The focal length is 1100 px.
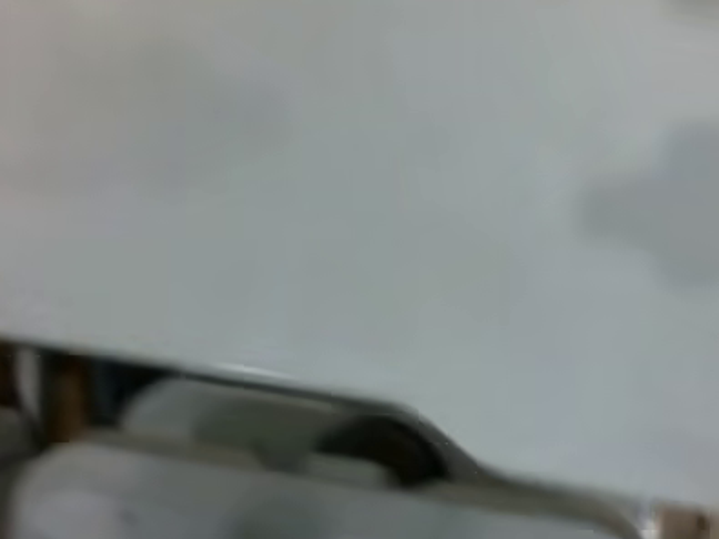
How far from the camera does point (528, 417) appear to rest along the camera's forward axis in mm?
478

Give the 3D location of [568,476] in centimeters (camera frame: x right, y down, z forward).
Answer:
(9.2, 9.1, 47.8)

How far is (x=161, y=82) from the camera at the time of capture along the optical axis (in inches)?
19.51

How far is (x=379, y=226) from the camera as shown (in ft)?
1.579

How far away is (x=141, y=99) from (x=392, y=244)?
128mm

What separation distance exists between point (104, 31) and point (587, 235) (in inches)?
8.95

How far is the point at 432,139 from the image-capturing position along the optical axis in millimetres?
469

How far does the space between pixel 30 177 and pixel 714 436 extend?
32.5 centimetres

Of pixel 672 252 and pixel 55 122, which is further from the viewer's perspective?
pixel 55 122

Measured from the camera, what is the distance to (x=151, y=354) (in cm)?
52.0

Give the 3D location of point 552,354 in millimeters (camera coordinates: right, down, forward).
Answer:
(83, 36, 471)

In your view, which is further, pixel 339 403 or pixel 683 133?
pixel 339 403

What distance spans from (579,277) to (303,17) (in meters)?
0.160

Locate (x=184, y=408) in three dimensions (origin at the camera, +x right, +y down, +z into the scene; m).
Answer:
(-0.083, 0.067, 0.531)

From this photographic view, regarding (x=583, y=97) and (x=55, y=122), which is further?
(x=55, y=122)

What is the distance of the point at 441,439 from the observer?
0.492m

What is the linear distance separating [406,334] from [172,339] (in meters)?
0.111

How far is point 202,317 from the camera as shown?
509mm

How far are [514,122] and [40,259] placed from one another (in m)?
0.228

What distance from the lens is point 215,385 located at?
0.519 meters

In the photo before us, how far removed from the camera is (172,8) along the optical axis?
489 mm
